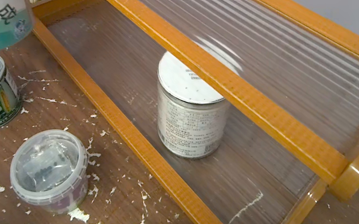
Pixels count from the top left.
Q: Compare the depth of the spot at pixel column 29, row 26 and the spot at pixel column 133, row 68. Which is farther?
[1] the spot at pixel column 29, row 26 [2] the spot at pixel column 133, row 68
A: 2
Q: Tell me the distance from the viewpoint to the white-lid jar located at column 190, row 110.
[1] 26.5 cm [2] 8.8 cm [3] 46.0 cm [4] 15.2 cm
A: 1
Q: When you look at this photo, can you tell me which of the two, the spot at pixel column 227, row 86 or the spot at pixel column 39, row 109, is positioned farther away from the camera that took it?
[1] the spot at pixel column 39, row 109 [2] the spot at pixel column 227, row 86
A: 1
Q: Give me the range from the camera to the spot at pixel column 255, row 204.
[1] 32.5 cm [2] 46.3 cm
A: 1
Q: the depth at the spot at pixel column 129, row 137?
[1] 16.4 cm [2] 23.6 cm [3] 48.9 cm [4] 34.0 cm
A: 4
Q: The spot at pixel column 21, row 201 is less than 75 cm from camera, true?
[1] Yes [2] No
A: 1
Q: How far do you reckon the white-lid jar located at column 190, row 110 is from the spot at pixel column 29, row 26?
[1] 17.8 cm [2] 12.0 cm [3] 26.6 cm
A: 1
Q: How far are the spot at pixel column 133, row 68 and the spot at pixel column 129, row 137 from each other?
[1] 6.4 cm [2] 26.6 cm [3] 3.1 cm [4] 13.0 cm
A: 4
